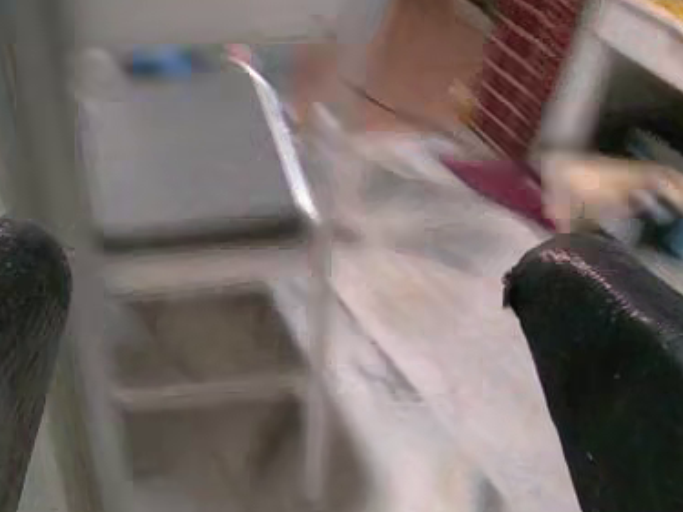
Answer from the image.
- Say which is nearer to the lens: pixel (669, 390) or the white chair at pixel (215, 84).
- It's pixel (669, 390).
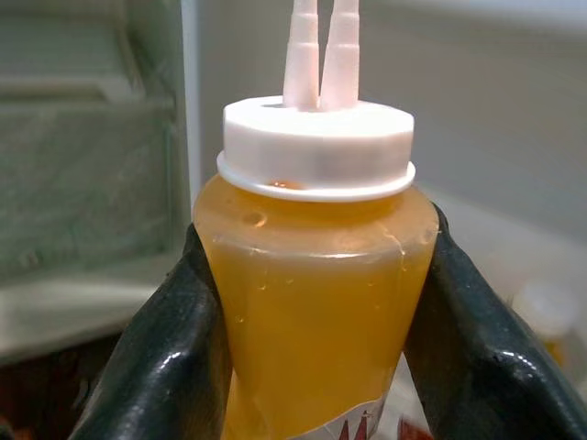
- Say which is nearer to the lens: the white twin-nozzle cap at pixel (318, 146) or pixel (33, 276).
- It's the white twin-nozzle cap at pixel (318, 146).
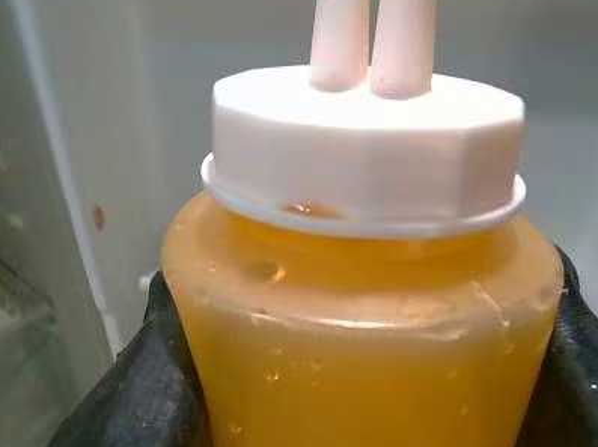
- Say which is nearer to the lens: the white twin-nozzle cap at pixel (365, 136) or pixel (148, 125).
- It's the white twin-nozzle cap at pixel (365, 136).
